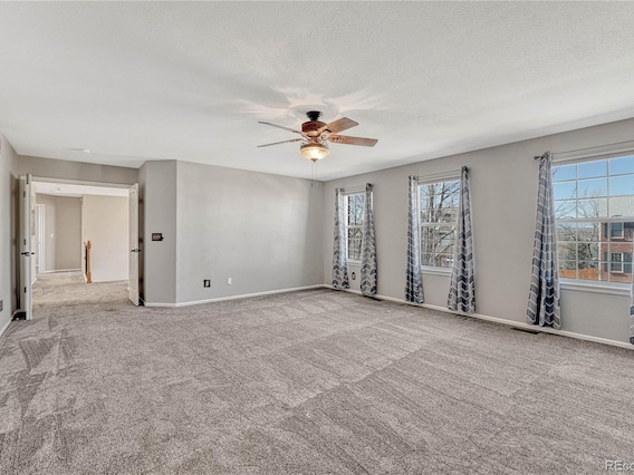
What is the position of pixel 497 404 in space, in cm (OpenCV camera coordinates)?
(138, 127, 247)

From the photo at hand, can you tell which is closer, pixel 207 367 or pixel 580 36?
pixel 580 36

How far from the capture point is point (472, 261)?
16.0ft

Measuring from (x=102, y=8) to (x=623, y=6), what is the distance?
297 cm

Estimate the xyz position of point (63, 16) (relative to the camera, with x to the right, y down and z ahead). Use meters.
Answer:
(-1.49, -1.30, 1.93)

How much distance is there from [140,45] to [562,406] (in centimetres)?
399

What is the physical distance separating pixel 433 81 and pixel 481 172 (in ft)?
8.54

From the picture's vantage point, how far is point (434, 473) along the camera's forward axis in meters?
1.76

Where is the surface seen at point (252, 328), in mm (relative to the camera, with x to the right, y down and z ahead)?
(-868, 1235, 4440)

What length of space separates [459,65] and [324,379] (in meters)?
2.80

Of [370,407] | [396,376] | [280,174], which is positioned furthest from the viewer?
[280,174]

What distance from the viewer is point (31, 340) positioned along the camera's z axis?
3.88 metres

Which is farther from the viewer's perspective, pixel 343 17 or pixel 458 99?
pixel 458 99

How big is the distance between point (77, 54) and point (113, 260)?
27.2ft

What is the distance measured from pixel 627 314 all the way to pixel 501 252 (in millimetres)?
1478

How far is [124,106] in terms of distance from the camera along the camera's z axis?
3.29m

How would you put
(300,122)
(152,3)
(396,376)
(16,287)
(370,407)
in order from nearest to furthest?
1. (152,3)
2. (370,407)
3. (396,376)
4. (300,122)
5. (16,287)

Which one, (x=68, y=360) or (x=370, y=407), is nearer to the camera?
(x=370, y=407)

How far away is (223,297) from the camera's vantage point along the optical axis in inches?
247

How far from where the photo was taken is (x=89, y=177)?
588cm

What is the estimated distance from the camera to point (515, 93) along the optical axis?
296 centimetres

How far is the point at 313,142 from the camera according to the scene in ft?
11.1

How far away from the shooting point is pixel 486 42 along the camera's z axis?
2.19m
